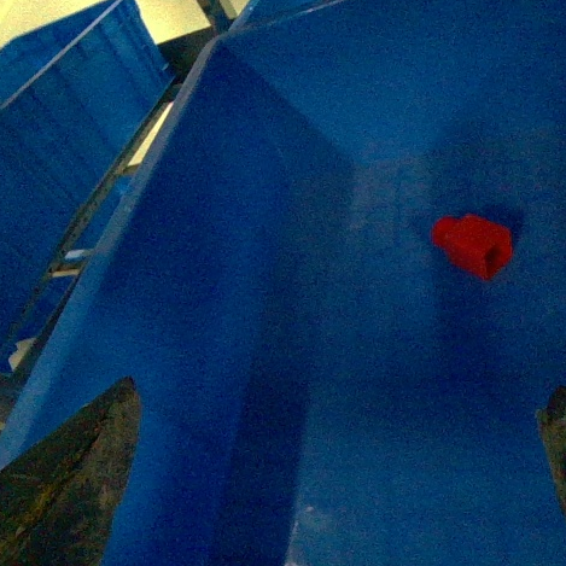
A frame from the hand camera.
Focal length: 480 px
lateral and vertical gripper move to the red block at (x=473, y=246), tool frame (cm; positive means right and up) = [+12.2, -8.8]
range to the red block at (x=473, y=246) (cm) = 36.3
